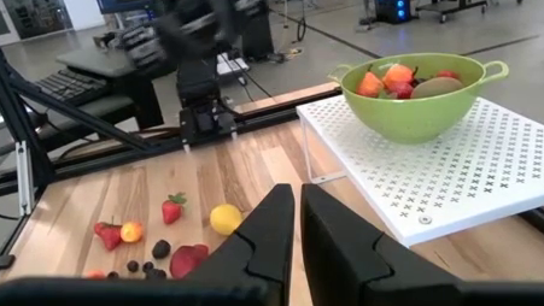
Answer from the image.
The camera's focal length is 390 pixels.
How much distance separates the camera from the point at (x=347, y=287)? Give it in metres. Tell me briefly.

From where the picture was taken, the point at (x=347, y=287) is about 0.07 metres away.

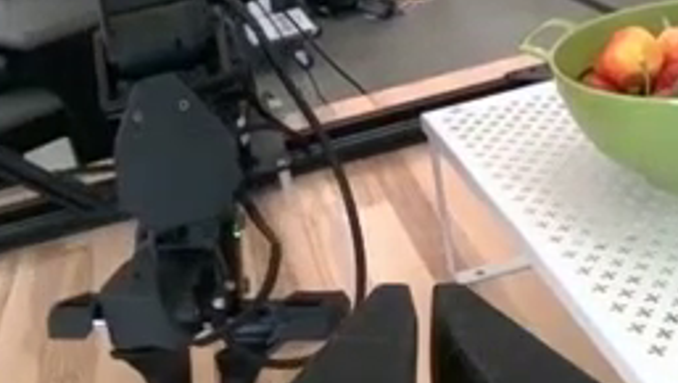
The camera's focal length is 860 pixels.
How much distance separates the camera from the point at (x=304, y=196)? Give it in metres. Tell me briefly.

From where the picture was taken, the point at (x=304, y=196) is about 0.84 metres away.

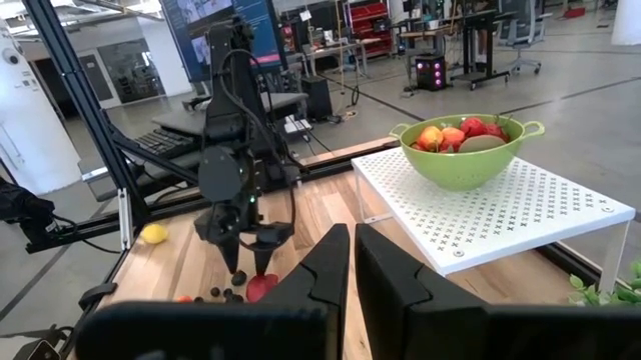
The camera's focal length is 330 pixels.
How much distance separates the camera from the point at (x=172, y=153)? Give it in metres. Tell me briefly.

From where the picture was taken, the point at (x=172, y=153) is about 1.08 metres away.

